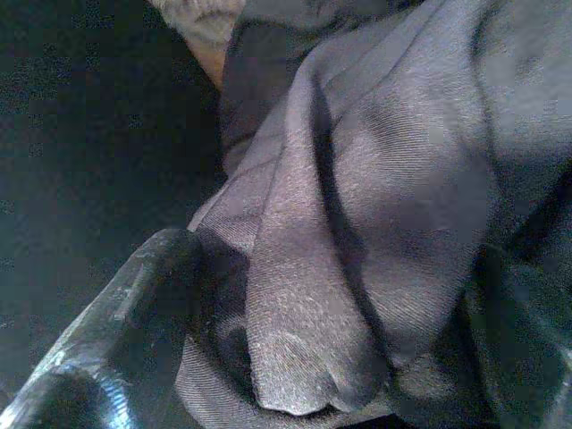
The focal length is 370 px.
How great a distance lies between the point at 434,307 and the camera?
0.231 feet

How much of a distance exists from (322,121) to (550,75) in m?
0.054

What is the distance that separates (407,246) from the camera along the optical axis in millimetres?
74

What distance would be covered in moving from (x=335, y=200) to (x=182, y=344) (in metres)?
0.047

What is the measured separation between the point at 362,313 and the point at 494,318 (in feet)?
0.109

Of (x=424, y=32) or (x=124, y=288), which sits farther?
(x=424, y=32)

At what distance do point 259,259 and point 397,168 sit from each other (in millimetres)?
36

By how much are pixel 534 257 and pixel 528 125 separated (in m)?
0.033

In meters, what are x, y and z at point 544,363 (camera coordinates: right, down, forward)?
(0.046, 0.027, 0.064)

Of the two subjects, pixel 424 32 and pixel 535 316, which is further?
pixel 424 32

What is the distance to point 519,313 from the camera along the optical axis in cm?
7.2

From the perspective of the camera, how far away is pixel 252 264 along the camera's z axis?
0.260ft

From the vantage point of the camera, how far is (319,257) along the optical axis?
0.073 metres

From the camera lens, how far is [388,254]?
0.074 metres

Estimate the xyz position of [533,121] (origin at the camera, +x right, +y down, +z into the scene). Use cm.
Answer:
(5.7, -2.2, 8.3)

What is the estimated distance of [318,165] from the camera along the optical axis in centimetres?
8.5

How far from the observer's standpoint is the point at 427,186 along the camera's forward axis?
0.077 meters

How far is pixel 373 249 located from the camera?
7.5 cm

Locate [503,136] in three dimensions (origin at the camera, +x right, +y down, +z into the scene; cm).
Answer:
(5.0, -1.8, 8.3)

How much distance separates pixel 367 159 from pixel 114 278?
6.0 centimetres
